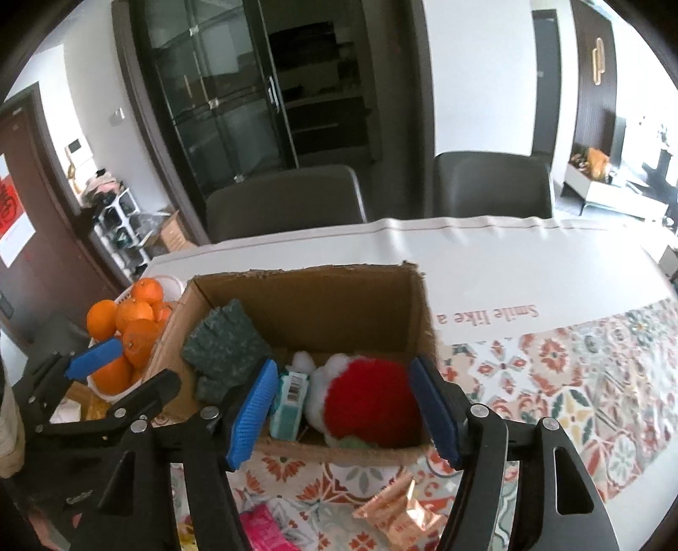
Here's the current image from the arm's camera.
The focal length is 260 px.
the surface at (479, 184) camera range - 0.520m
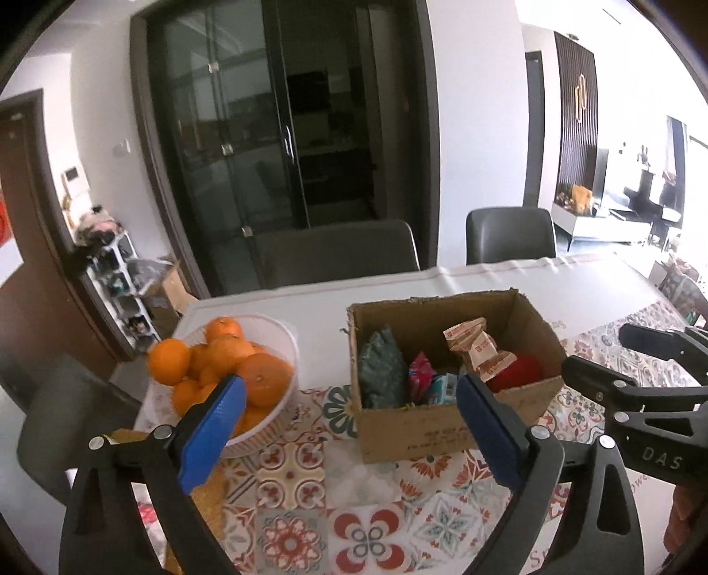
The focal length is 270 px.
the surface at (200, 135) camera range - 1.103m
